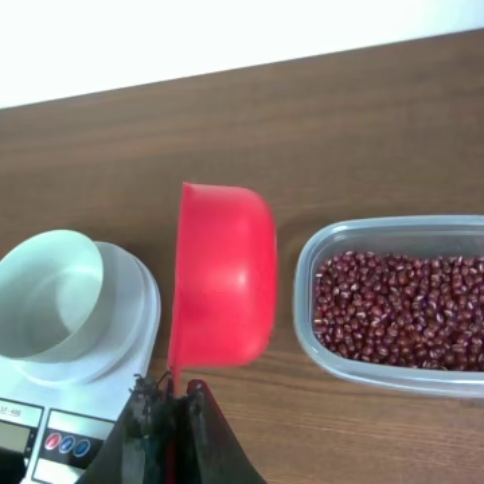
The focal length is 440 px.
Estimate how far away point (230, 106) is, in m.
0.55
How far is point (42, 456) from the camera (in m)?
0.35
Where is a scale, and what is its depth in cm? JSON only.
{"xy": [50, 405], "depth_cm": 37.2}
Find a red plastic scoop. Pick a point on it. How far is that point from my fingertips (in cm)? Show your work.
Where the fingertips would meet: pixel (178, 401), depth ≈ 9.5 cm
Red plastic scoop: pixel (223, 317), depth ≈ 9.6 cm
Forward = object depth − fingertip depth = 9.6 − 9.5 = 0.1 cm
Right of the fingertips ≈ 1.0 cm
Down from the fingertips ≈ -1.8 cm
Distance = √(forward² + right² + down²) = √(0.1² + 1.0² + (-1.8)²) = 2.1 cm
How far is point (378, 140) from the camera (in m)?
0.45
